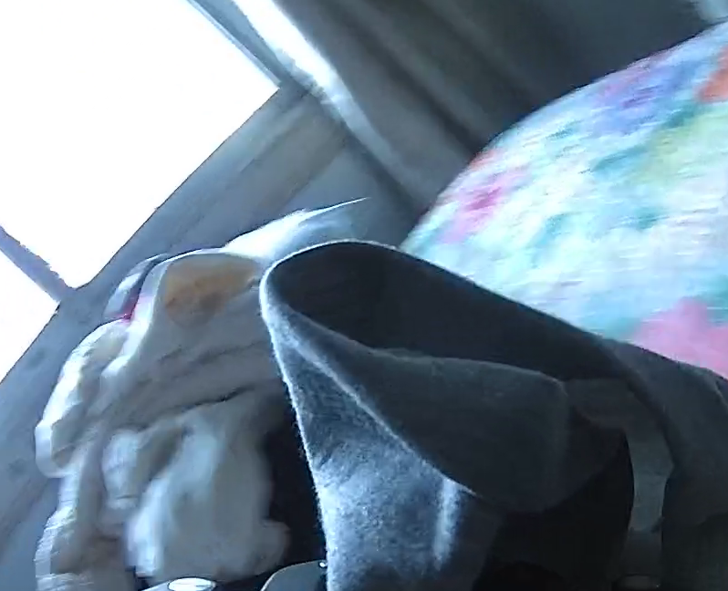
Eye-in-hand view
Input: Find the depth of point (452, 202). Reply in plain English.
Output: The camera's distance to point (452, 202) comes out to 108.1 cm.
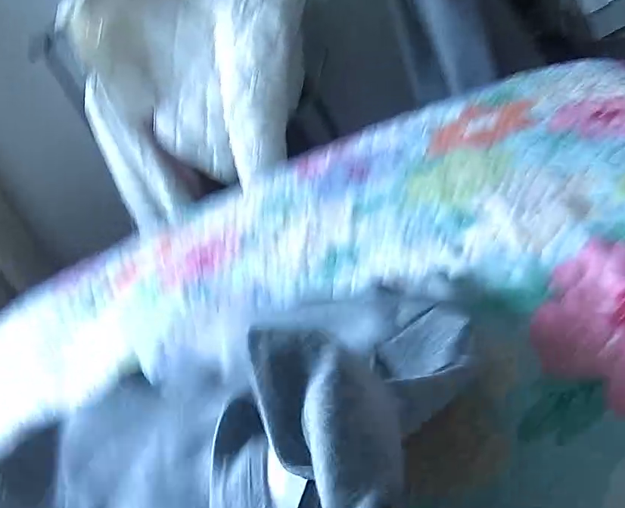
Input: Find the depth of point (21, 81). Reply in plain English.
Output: The camera's distance to point (21, 81) comes out to 155.1 cm.
